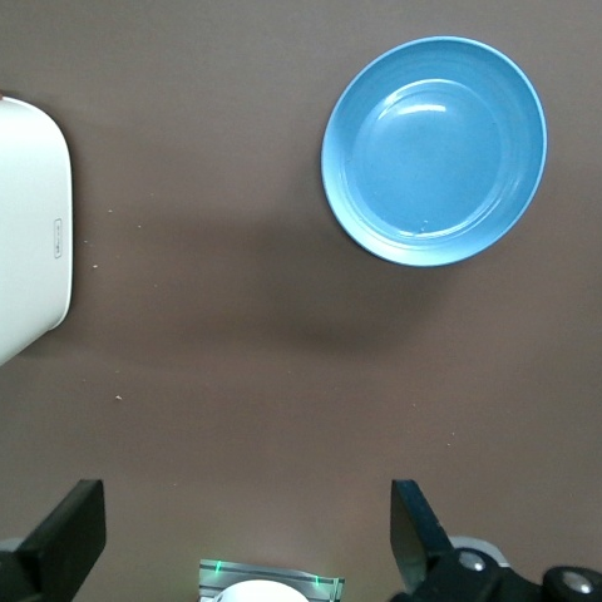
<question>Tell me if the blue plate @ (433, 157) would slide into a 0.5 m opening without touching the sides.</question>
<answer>yes</answer>
